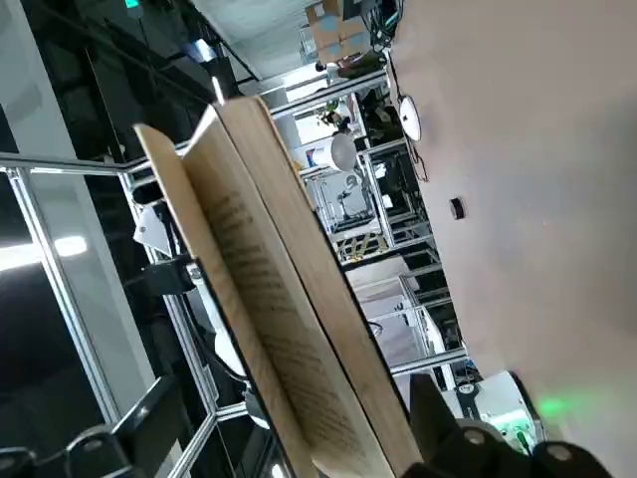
1. Camera distance of the book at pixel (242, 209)?
about 157 mm
2. Which way, and how far, should the hand shift sideways to be centered on the book?
left 23 mm
3. Point the gripper at the book: going by the camera picture, up or down?
up
